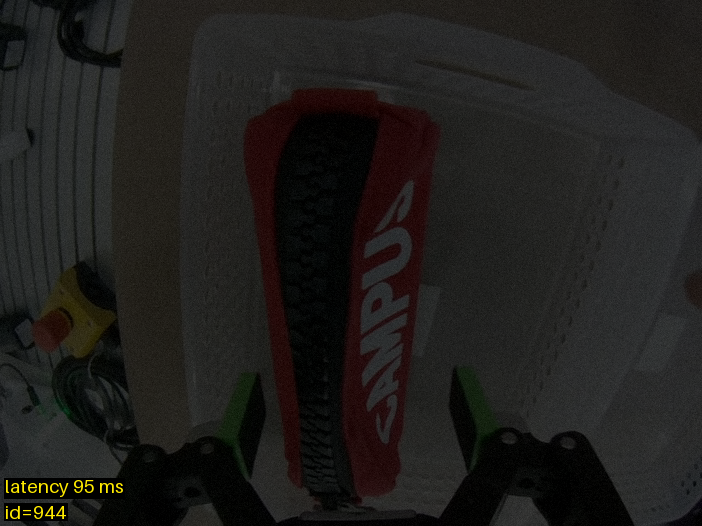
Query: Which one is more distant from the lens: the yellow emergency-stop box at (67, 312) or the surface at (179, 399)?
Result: That's the yellow emergency-stop box at (67, 312).
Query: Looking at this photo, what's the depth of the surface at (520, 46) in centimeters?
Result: About 11.7cm.
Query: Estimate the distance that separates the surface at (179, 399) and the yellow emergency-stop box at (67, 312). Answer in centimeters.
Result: Around 19.6cm.
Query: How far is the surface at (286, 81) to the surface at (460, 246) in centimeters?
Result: Close to 13.3cm.
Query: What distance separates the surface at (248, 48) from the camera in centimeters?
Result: I'd say 14.2cm.
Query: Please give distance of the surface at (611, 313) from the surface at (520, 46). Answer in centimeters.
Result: Close to 14.0cm.
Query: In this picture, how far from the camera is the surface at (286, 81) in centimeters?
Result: The surface at (286, 81) sits about 19.5cm away.
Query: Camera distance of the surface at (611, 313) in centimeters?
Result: The camera is 17.6cm from the surface at (611, 313).
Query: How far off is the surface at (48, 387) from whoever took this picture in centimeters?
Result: The camera is 45.0cm from the surface at (48, 387).
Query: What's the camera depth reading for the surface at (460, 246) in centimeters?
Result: About 22.2cm from the camera.
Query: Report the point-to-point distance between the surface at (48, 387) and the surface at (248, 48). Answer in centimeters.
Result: ~57.7cm
